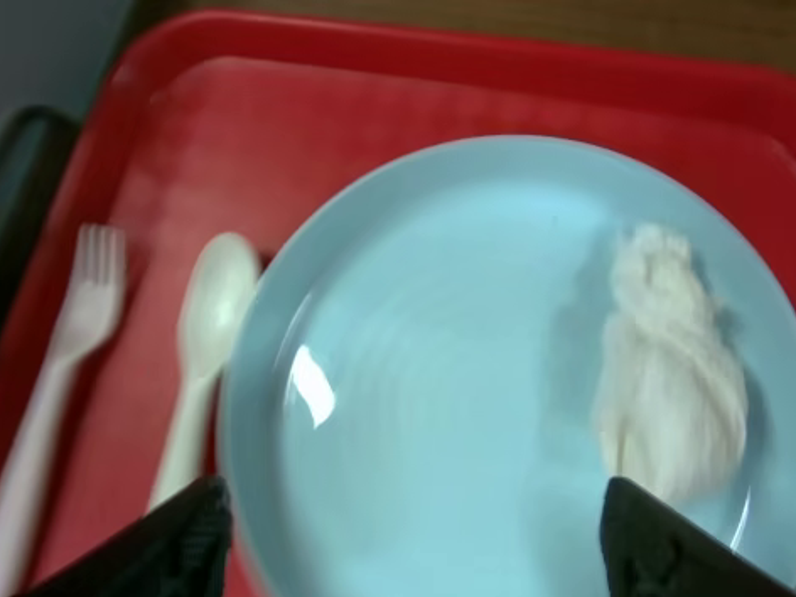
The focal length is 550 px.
Estimate the left/right move needed to align the gripper with the red tray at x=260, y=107. Reply in plain English.
The arm's lateral step to align the jaws with the red tray is 6.8 centimetres left.
How far does the hand have to reach forward to get level with the red tray? Reply in plain English.
Counting only the direction the gripper points, the red tray is ahead of the jaw tips by 17.7 centimetres.
